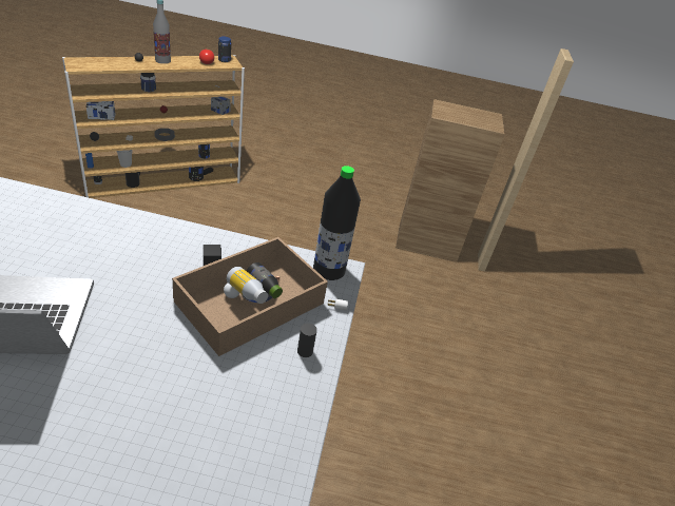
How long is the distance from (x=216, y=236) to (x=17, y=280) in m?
0.485

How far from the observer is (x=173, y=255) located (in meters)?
1.423

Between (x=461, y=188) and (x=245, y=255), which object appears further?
(x=461, y=188)

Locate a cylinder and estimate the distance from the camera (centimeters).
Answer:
(307, 339), 119.2 centimeters

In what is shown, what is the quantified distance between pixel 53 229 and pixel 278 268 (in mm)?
596

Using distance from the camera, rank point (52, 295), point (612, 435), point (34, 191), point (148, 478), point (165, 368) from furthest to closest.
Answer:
point (612, 435), point (34, 191), point (52, 295), point (165, 368), point (148, 478)

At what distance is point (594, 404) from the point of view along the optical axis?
7.999ft

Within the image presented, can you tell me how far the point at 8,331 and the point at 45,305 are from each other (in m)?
0.198

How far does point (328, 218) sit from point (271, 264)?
8.90 inches

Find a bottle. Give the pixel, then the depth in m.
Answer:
[266,279], 1.283 m

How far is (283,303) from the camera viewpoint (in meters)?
1.246

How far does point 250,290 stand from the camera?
4.052ft

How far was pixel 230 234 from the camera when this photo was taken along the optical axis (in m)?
1.524

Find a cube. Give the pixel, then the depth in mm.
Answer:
(211, 253), 1383 mm

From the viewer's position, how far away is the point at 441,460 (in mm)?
2112

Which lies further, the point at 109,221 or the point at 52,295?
the point at 109,221

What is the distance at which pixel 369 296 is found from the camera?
275.8 cm

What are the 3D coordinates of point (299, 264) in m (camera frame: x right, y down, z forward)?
(-0.097, 0.028, 1.383)

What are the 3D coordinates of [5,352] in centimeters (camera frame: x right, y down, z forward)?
(-67.5, 20.3, 111.9)

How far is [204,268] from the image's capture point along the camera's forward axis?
129.6 cm
